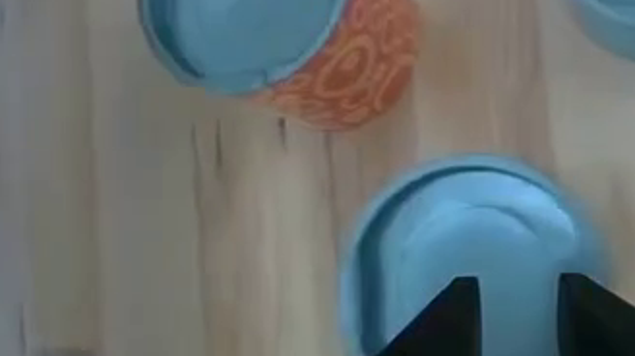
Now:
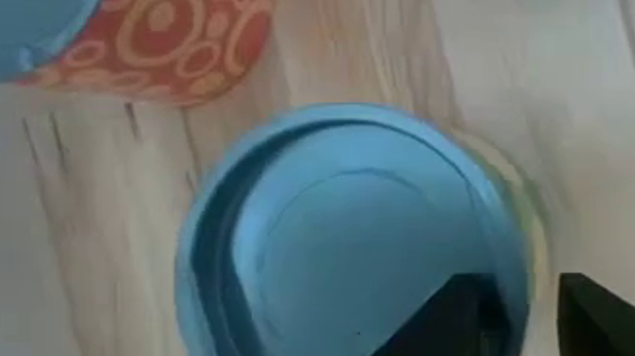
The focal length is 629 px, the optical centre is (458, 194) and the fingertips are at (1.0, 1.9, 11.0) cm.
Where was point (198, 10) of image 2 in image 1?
[371, 59]
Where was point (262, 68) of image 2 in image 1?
[398, 107]
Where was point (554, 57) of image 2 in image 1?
out of view
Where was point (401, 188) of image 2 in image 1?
[514, 222]
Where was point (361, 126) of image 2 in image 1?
[495, 173]
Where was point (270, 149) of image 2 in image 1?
[423, 183]
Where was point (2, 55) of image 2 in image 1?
[239, 75]
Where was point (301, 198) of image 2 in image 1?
[439, 222]
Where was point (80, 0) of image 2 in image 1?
[308, 43]
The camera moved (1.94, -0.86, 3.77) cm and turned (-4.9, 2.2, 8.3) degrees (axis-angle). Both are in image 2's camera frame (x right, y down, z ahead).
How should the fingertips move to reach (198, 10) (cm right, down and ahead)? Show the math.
In image 1: (371, 59)
Lens distortion: small
With the camera's turn undone = (371, 59) rotated by (4.9, -2.2, -8.3) degrees = (321, 17)
Parallax in x = 321 - 198 = 123 px
Pixels from centre = 321 - 458 = -137 px
Depth = (focal length · move right - pixels from centre · move ahead) / parallax = (629 · 1.94 - (-137) · 3.77) / 123 = (1220.26 - (-516.49)) / 123 = 1736.75 / 123 = 14.1 cm
Right of the camera = (x - centre x) · depth / focal length = (198 - 458) · 14.1 / 629 = -5.8 cm
Down from the camera = (y - centre y) · depth / focal length = (10 - 194) · 14.1 / 629 = -4.1 cm
Offset = (right, down, depth) - fingertips = (-5.8, -4.1, 14.1) - (1.0, 1.9, 11.0) = (-6.8, -6.0, 3.1) cm
Between the fingers? no
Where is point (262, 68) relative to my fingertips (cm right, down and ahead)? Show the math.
In image 1: (398, 107)
Lens distortion: small
With the camera's turn undone = (398, 107) rotated by (4.9, -2.2, -8.3) degrees = (356, 63)
Parallax in x = 356 - 262 = 94 px
Pixels from centre = 356 - 458 = -102 px
Depth = (focal length · move right - pixels from centre · move ahead) / parallax = (629 · 1.94 - (-102) · 3.77) / 94 = (1220.26 - (-384.54)) / 94 = 1604.8 / 94 = 17.1 cm
Right of the camera = (x - centre x) · depth / focal length = (262 - 458) · 17.1 / 629 = -5.3 cm
Down from the camera = (y - centre y) · depth / focal length = (68 - 194) · 17.1 / 629 = -3.4 cm
Offset = (right, down, depth) - fingertips = (-5.3, -3.4, 17.1) - (1.0, 1.9, 11.0) = (-6.3, -5.3, 6.1) cm
Between the fingers? no
